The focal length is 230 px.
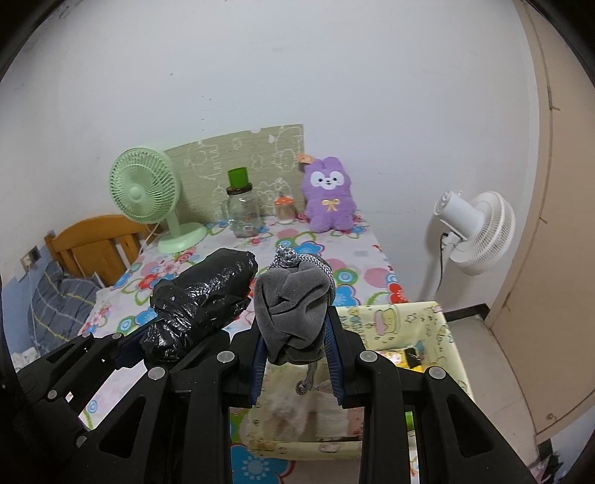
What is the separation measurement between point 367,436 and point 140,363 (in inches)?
15.58

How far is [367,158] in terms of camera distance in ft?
2.067

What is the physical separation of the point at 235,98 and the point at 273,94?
0.110m

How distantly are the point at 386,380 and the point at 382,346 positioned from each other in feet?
0.738

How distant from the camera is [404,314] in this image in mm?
234

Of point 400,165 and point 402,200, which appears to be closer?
point 400,165

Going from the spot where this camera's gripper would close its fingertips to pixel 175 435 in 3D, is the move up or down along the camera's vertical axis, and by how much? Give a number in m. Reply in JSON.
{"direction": "down", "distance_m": 0.023}

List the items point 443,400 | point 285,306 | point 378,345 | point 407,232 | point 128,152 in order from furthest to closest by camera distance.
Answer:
1. point 407,232
2. point 128,152
3. point 378,345
4. point 285,306
5. point 443,400

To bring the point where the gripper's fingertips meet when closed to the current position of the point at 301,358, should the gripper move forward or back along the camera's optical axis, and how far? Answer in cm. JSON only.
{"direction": "back", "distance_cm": 3.6}

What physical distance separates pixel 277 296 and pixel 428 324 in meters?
0.225

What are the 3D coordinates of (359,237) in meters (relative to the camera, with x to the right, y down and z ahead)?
(0.159, -0.044, 0.558)

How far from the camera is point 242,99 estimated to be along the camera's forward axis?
0.537 m

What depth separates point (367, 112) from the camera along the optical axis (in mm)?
553

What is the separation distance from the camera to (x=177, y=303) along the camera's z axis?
0.380ft

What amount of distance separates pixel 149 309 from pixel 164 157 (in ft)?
1.147

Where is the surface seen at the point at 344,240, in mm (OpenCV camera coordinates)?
(119, -37, 554)

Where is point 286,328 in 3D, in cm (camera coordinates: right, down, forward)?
(-0.3, 2.8, 8.6)

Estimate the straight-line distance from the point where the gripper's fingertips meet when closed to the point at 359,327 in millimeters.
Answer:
146

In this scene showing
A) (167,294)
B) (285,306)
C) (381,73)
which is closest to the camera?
(285,306)

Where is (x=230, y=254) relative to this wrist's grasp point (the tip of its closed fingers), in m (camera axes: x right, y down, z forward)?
(-0.045, -0.037, 0.019)

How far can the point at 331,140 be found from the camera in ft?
1.992

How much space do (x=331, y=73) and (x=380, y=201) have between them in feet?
1.425

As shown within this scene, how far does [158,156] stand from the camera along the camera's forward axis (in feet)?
1.417

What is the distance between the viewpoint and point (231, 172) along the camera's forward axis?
1.769ft

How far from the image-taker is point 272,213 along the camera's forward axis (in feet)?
2.407

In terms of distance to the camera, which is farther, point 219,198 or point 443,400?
point 219,198

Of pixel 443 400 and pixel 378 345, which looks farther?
pixel 378 345
